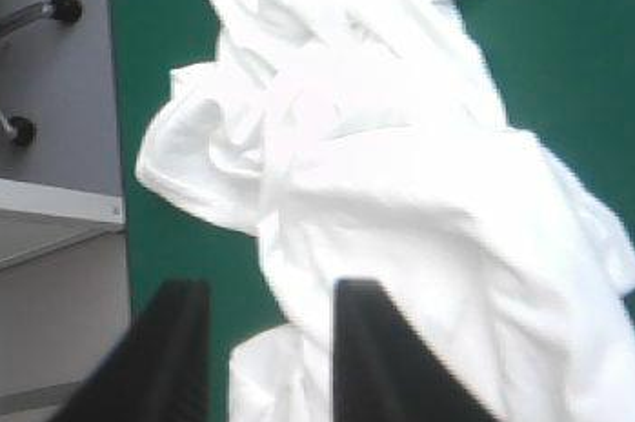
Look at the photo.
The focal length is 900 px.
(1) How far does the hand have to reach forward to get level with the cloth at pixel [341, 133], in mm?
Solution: roughly 261mm
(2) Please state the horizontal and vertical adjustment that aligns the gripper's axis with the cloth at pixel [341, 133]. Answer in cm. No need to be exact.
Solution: 3cm to the right; 8cm down
